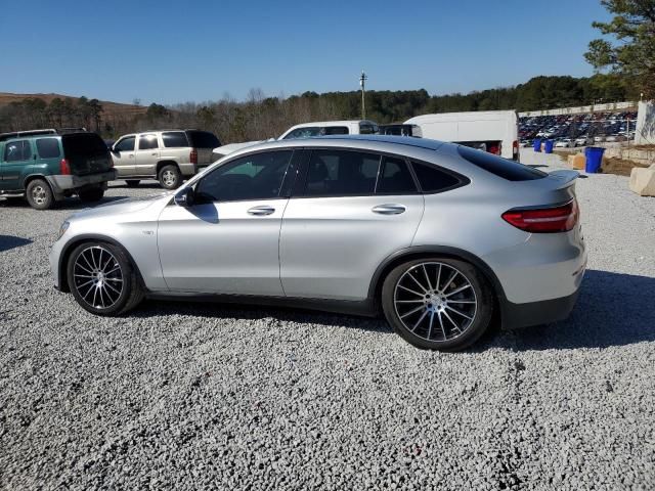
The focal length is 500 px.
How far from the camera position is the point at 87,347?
4012 mm

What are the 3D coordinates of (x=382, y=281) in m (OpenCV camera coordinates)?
(0.42, 0.28, 3.81)

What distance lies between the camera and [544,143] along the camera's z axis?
37156 millimetres

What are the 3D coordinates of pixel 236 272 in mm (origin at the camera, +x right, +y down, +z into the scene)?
(-750, 225, 4152)

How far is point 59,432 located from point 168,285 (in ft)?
5.53

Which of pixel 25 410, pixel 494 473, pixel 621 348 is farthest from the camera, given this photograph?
pixel 621 348

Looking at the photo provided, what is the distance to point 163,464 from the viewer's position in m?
2.57

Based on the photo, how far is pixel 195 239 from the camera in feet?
13.8

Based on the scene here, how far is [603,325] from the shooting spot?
13.4 feet

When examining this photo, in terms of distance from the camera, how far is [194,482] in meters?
2.44

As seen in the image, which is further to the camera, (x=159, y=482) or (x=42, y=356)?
(x=42, y=356)

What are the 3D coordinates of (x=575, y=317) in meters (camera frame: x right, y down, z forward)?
(2.11, 0.61, 4.27)

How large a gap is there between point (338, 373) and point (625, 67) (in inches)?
1072

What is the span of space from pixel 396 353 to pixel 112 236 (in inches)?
106

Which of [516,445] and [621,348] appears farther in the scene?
[621,348]

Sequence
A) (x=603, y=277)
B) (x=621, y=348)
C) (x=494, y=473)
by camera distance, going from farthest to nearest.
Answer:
(x=603, y=277) → (x=621, y=348) → (x=494, y=473)

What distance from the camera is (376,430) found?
9.20 feet

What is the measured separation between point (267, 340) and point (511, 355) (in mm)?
1858

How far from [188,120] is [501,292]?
57660 millimetres

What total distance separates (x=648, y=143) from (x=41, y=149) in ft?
90.5

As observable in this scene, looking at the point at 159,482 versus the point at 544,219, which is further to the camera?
the point at 544,219

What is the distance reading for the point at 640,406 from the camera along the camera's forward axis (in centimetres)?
294

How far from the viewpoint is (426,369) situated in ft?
11.4
